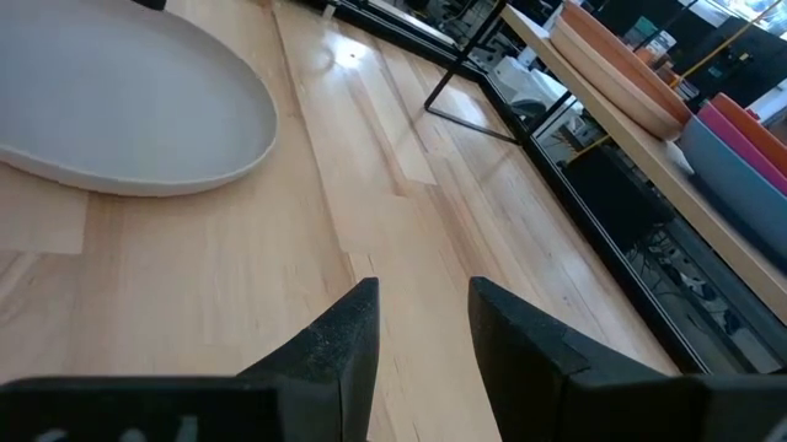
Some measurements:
**Is the blue plate @ (747, 200) leftward or rightward of the gripper?**
right

**How far ahead of your fingertips is the blue plate @ (747, 200), counting only the way the gripper faces? Answer in cm. Round it. Say it as you would aloud.**
seventeen centimetres

